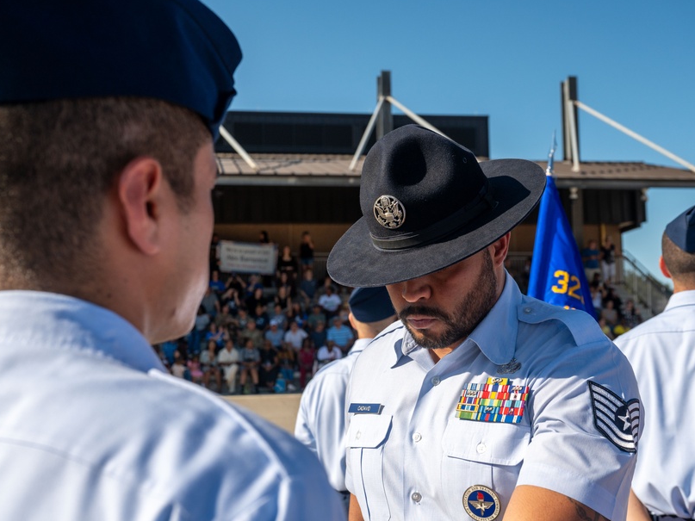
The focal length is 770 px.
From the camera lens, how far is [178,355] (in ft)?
52.5

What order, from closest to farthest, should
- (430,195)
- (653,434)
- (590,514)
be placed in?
(590,514) < (430,195) < (653,434)

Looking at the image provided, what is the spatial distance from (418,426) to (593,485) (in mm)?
550

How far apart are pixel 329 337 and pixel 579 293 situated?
1227 cm

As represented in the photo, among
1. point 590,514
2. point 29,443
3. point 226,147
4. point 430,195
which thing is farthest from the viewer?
point 226,147

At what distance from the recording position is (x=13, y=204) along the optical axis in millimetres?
931

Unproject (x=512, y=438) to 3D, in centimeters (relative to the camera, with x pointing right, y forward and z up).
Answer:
(42, 194, -45)

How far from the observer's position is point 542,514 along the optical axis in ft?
5.62

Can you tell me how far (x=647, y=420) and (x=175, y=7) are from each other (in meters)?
2.81

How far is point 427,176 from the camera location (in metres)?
2.16

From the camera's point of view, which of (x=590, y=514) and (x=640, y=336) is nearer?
(x=590, y=514)

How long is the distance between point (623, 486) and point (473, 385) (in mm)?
469

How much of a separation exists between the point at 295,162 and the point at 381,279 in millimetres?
19943

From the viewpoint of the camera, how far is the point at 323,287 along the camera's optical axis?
19.5 metres

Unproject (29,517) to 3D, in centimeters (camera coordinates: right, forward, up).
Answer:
(-32, 78, -26)

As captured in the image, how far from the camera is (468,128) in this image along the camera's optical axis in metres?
31.3

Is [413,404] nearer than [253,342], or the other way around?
[413,404]

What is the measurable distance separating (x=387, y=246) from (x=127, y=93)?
1381 mm

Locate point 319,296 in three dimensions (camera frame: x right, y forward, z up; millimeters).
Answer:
(-682, 19092, -896)

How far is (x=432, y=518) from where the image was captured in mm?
2027

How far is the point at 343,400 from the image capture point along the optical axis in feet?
14.7

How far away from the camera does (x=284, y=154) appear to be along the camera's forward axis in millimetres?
28575

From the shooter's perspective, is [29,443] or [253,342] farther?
[253,342]
